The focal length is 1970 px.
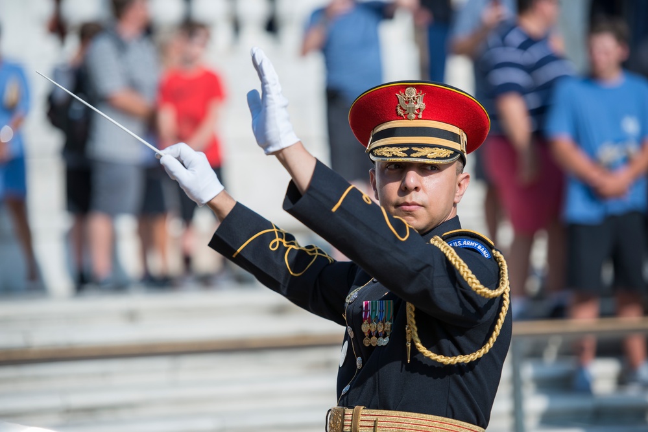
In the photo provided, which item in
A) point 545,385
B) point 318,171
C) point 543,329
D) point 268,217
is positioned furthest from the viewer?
point 268,217

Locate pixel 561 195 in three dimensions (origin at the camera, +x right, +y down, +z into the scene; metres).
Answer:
(1.44, -0.12, 11.95)

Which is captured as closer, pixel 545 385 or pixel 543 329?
pixel 543 329

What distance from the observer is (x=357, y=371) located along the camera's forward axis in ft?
16.3

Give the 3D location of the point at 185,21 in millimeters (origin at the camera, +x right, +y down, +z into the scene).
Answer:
(-1094, -1538, 15492)

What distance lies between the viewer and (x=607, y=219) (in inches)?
442

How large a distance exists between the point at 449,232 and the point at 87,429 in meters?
4.30

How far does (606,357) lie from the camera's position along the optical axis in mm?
9734

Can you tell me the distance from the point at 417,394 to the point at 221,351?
391 centimetres

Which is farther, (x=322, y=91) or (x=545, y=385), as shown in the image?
(x=322, y=91)

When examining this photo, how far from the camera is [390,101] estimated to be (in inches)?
191

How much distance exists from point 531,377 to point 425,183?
6.32 metres

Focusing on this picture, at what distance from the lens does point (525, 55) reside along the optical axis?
464 inches

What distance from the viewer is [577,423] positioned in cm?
1029

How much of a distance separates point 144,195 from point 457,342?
8.61 metres

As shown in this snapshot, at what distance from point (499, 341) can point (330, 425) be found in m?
0.47

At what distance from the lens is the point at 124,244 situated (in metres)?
14.8

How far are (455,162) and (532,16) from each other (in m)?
7.28

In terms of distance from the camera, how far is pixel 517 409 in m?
9.33

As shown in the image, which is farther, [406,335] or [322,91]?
[322,91]

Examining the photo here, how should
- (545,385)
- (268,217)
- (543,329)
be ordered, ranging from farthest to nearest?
(268,217) > (545,385) > (543,329)

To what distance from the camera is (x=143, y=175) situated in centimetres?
1319

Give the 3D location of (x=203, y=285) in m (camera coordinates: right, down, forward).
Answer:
(-0.81, 0.47, 13.13)
